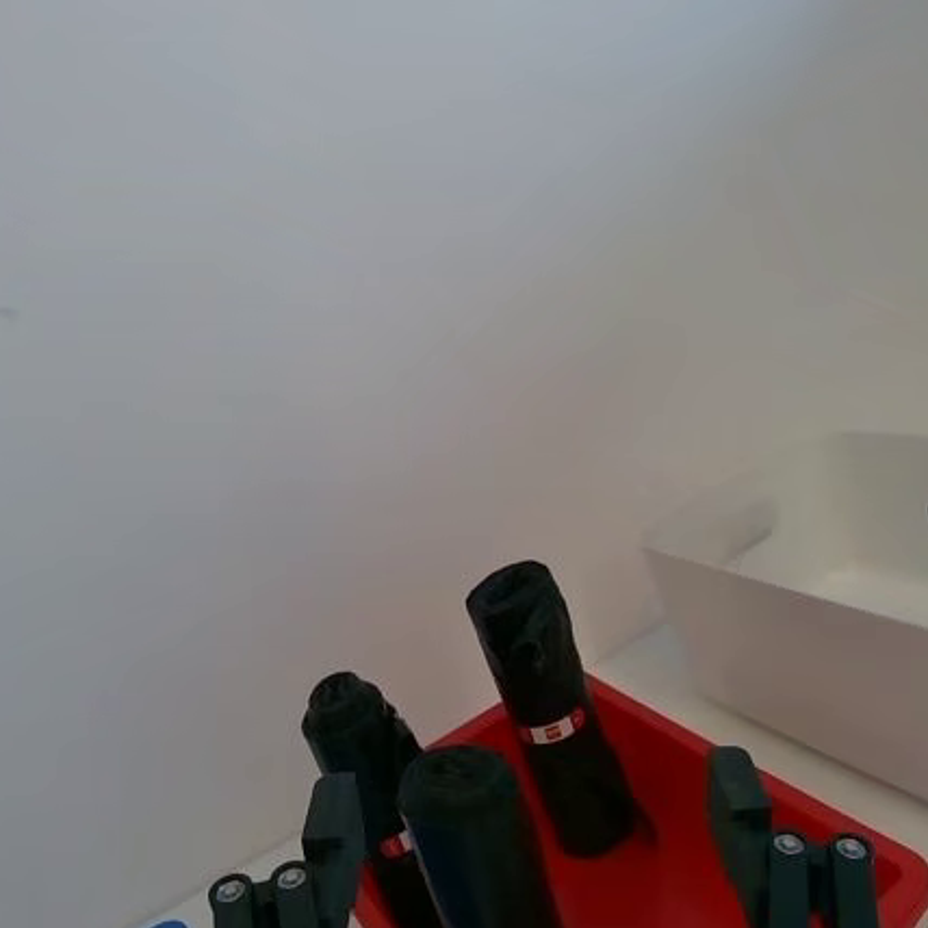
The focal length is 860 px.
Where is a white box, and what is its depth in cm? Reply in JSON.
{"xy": [825, 616], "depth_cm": 41.4}
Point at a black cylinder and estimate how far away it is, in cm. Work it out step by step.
Position in the image: (517, 608)
Opposite edges: (515, 724), (588, 696)
Span in pixels = sqrt((588 - 515)^2 + (724 - 696)^2) = 78 px
Actual span ≈ 3.9 cm
Depth = focal length * actual span / span in pixels = 860 * 3.9 / 78 = 43.0 cm
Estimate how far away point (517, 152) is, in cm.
53.5
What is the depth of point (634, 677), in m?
0.608
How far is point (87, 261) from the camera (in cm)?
43.3
